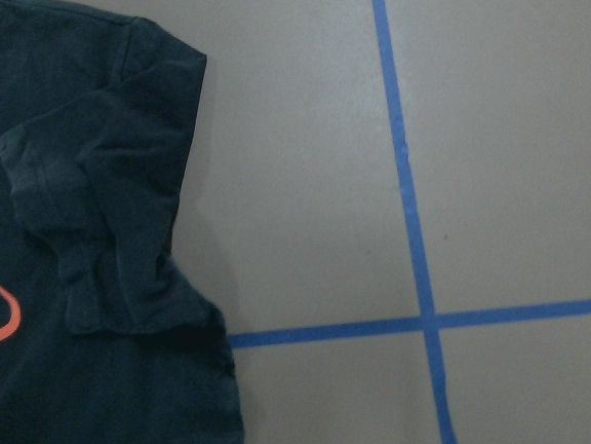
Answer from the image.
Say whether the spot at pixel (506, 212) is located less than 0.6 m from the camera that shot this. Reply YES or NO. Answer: YES.
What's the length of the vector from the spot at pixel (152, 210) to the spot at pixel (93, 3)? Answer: That's roughly 19.9 cm.
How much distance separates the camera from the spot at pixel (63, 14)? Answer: 38.7 cm, roughly.
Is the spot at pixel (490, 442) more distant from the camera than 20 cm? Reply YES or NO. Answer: YES.
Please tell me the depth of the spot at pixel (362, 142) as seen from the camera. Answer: I'd estimate 35.2 cm.
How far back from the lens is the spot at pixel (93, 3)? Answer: 39.8 cm from the camera.
